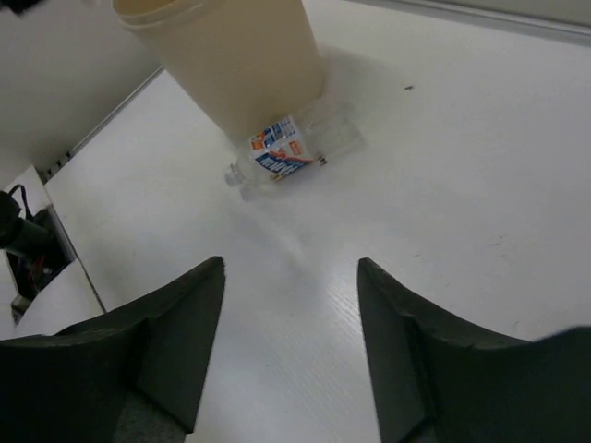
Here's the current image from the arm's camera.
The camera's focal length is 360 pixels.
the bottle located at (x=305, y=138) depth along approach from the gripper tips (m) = 0.322
